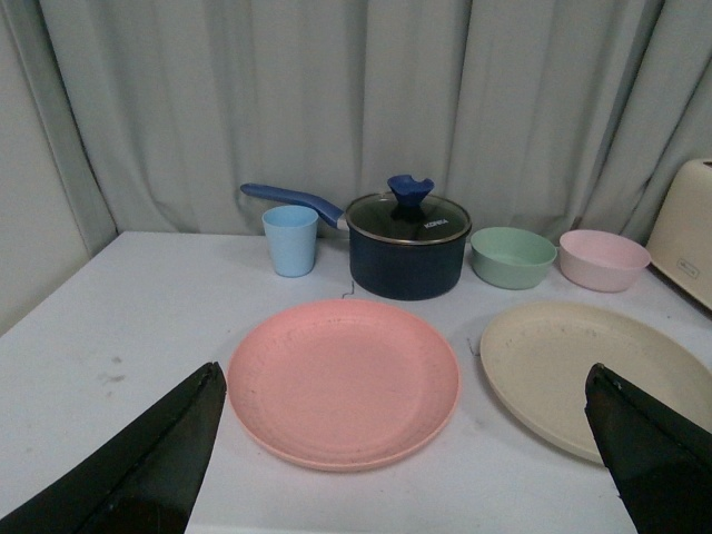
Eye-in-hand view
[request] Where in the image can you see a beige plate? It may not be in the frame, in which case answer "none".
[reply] (547, 367)
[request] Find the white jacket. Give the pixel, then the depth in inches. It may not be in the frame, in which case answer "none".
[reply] none
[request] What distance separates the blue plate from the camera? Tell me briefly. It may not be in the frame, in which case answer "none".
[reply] none
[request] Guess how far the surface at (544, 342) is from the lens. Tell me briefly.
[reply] Its depth is about 20.0in.
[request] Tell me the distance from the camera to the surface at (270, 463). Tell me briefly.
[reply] It's 14.7in away.
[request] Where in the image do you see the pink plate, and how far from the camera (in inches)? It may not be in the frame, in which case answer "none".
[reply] (343, 382), 17.9in
